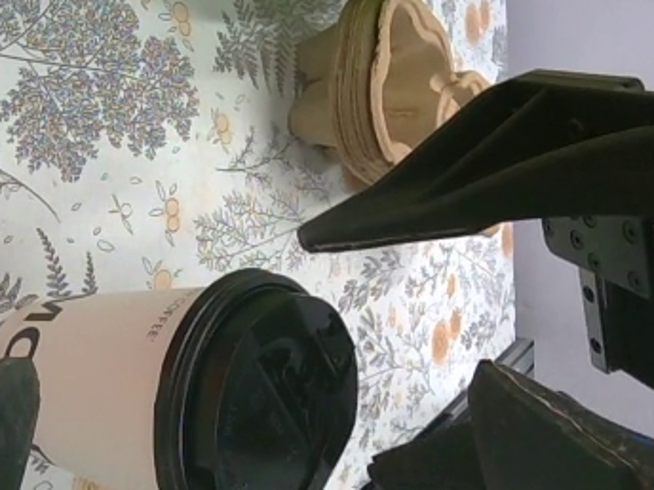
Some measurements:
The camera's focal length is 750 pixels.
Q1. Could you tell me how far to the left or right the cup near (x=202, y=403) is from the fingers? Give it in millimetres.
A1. Roughly 15 mm to the left for the cup near (x=202, y=403).

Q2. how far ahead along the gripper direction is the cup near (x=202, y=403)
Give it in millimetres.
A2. Around 29 mm to go.

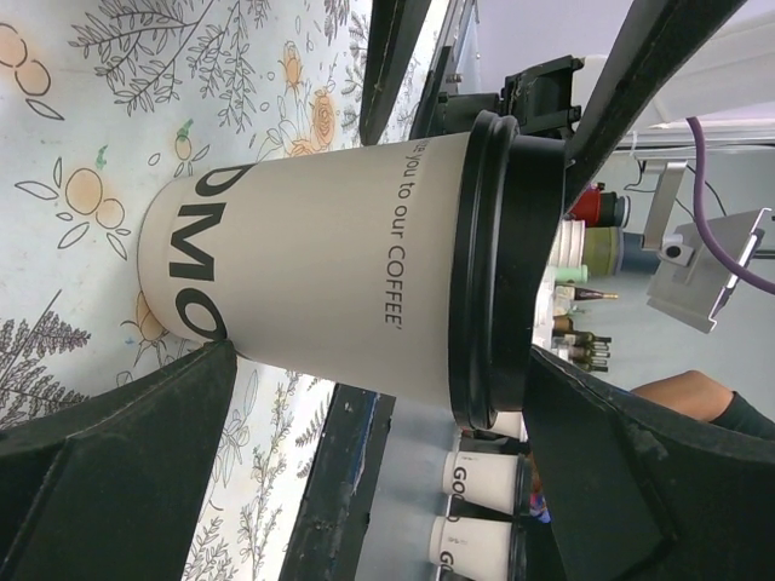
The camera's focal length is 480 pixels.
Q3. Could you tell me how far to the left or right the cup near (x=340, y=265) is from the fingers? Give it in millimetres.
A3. Roughly 7 mm to the left for the cup near (x=340, y=265).

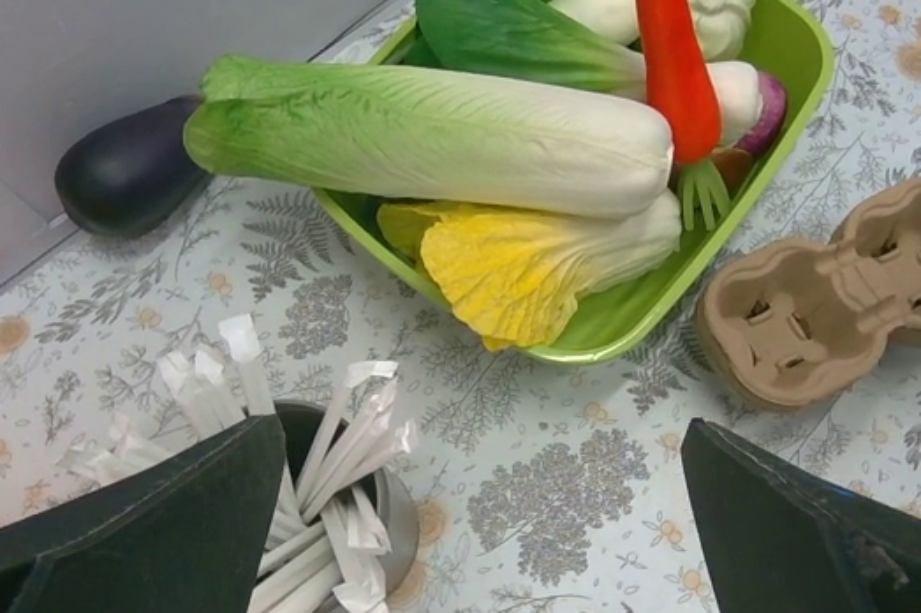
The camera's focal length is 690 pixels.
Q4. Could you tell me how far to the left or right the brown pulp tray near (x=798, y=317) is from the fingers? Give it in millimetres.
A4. Roughly 219 mm to the right for the brown pulp tray near (x=798, y=317).

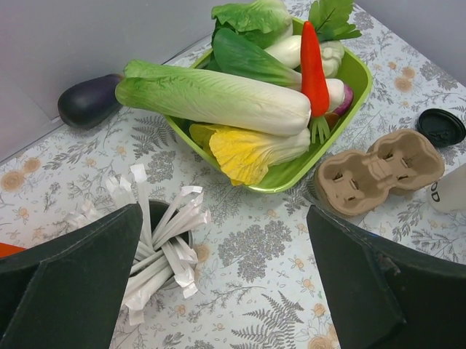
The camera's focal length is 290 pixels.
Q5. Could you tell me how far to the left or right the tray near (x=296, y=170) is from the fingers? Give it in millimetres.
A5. Roughly 119 mm to the right for the tray near (x=296, y=170).

